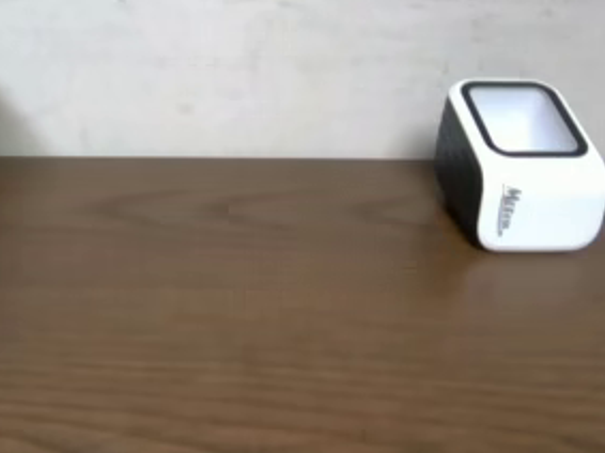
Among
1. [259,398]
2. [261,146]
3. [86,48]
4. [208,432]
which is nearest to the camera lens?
[208,432]

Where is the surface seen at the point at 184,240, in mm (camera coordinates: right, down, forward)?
(-83, 10, 484)

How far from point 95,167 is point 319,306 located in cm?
25.1

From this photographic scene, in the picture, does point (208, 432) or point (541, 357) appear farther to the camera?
point (541, 357)

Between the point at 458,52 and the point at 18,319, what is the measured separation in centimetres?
41.0

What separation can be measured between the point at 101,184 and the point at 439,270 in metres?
0.264

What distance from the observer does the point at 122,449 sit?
12.17 inches

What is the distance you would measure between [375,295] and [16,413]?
0.231 meters

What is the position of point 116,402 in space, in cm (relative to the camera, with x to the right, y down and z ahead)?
(-9.3, 8.9, 33.5)

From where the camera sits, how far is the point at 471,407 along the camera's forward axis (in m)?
0.371

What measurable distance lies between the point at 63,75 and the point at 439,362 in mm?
356

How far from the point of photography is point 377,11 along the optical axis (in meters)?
0.570

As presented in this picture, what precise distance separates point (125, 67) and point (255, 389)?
1.004 ft

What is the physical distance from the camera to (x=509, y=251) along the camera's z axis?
1.715 feet

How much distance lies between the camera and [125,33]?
532 mm

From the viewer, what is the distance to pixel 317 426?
34.3 centimetres

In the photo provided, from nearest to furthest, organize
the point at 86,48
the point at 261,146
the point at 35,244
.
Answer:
the point at 35,244 → the point at 86,48 → the point at 261,146

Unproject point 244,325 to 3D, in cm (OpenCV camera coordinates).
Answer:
(-3.5, 5.8, 40.5)

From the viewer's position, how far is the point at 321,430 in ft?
1.118

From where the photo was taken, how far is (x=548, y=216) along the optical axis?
1.637ft

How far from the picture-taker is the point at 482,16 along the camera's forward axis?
591mm

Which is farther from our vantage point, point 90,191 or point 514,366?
point 90,191
